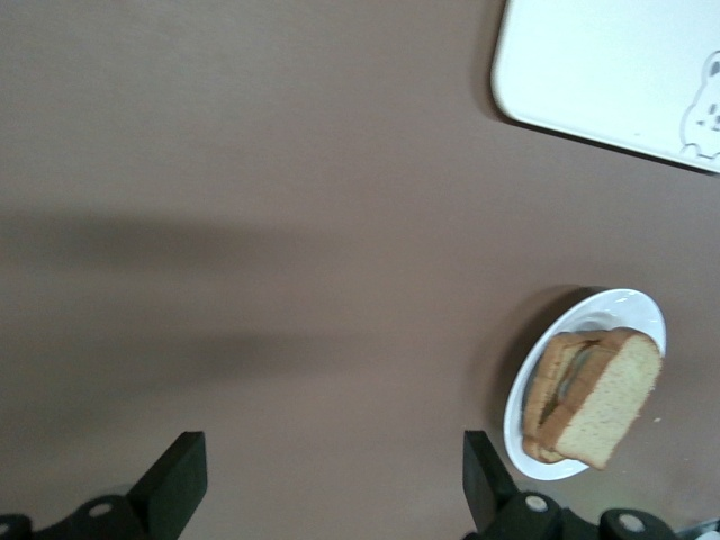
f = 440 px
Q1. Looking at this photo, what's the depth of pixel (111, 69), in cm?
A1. 23

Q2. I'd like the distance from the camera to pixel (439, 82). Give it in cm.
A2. 31

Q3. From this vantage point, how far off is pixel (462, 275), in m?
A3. 0.37

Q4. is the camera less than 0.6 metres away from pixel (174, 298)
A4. yes

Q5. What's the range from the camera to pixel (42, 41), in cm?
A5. 22

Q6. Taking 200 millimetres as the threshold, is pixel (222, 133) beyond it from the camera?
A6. yes

